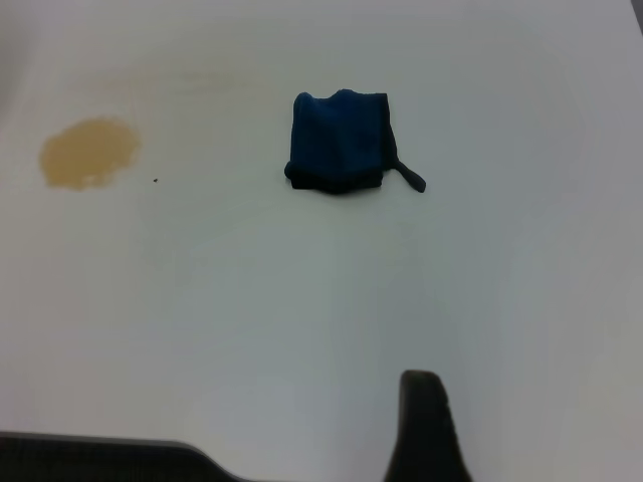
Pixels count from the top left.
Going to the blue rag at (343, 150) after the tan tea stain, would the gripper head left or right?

right

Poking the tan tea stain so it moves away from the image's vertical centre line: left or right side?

right

